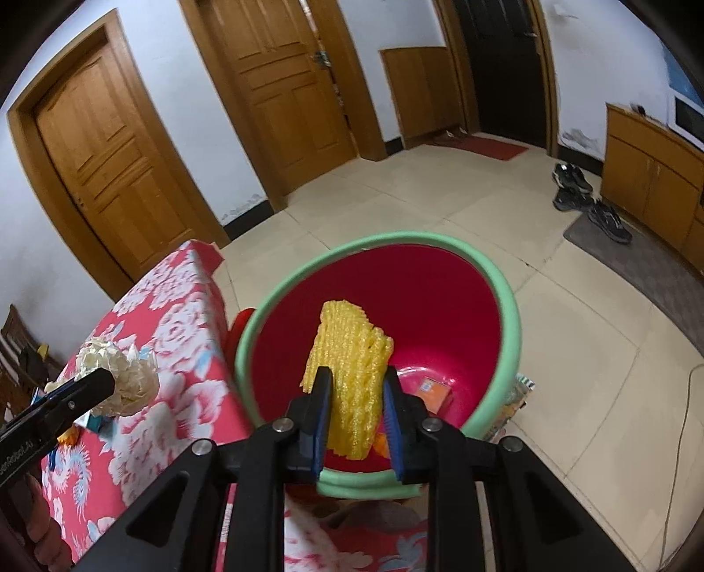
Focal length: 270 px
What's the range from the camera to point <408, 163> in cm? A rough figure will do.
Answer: 171 cm
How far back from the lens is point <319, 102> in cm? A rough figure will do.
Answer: 162 cm
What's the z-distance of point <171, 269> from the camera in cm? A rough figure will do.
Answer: 38 cm
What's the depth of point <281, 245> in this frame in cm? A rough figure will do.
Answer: 141 cm
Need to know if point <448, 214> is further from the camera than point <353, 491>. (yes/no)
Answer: yes
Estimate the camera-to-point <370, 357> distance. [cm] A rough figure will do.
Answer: 11 cm
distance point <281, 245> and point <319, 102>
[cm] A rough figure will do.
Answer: 125 cm
